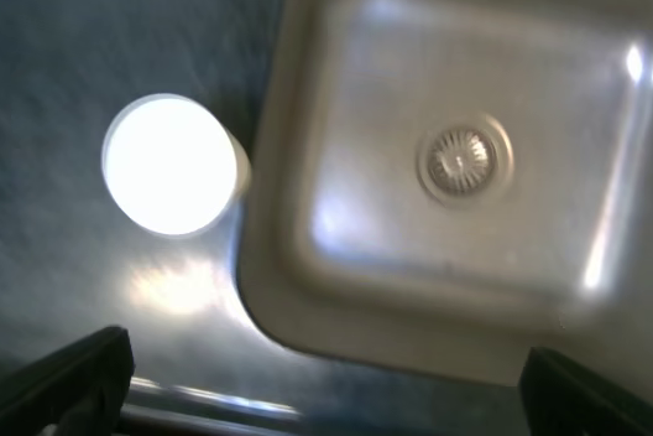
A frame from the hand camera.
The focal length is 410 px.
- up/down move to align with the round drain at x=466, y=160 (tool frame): Down by 3.4 centimeters.
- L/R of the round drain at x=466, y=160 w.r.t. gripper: Right.
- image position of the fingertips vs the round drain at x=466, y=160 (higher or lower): Lower.
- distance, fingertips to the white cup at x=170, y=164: 15.8 centimeters.
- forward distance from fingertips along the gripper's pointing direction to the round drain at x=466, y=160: 22.0 centimeters.
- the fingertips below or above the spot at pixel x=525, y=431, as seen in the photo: Above.
